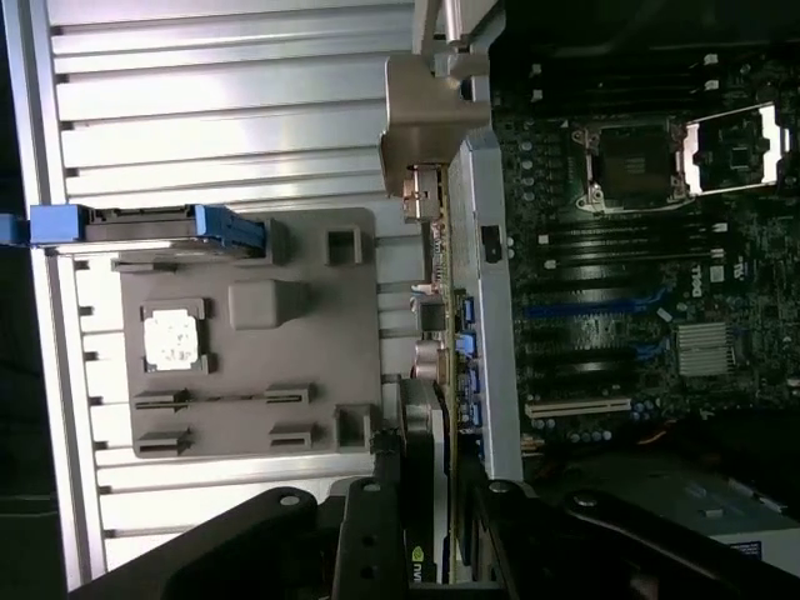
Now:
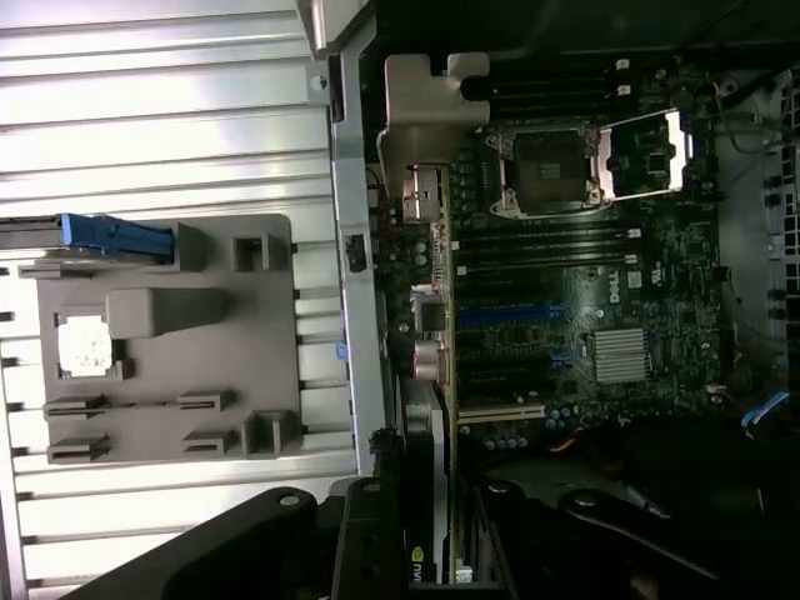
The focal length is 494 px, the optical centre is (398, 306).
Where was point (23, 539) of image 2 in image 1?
[104, 532]
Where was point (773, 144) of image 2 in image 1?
out of view
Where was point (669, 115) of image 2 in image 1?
[763, 110]
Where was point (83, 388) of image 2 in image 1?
[166, 382]
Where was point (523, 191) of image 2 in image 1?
[608, 186]
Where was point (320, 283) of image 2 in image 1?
[404, 277]
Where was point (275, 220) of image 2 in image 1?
[361, 214]
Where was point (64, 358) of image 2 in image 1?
[150, 351]
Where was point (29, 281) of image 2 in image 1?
[113, 275]
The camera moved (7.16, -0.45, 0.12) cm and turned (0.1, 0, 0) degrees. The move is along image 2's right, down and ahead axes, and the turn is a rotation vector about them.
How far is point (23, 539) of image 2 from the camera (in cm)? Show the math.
In image 1: (104, 532)
Lens distortion: small
Corrected for the turn = (104, 532) rotated by (-0.1, 0, 0) degrees = (104, 533)
Shift in x = 104 - 23 = 81 px
Pixels from centre = 104 - 398 = -294 px
Depth = (focal length * move right - pixels from centre * move ahead) / shift = (494 * 7.16 - (-294) * 0.12) / 81 = (3537.04 - (-35.28)) / 81 = 3572.32 / 81 = 44.1 cm
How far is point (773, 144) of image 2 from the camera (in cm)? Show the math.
In image 1: out of view, so can't triangulate
Depth by eye ~ 41.7 cm
